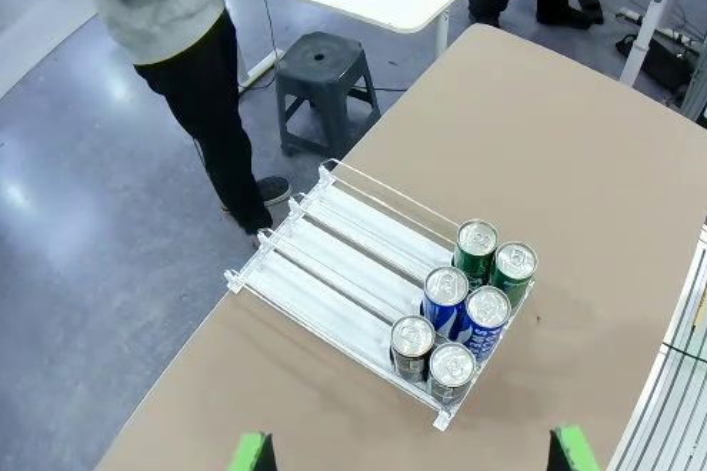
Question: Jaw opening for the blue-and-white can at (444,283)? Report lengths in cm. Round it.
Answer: 5 centimeters, roughly.

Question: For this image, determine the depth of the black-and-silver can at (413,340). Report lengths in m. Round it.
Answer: It's about 0.58 meters away.

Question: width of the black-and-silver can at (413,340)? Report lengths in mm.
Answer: Maybe 47 millimeters.

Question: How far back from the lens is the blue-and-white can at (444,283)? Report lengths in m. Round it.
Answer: I'd estimate 0.59 meters.

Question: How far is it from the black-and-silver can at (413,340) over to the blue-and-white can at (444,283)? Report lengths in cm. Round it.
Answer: That's roughly 8 centimeters.

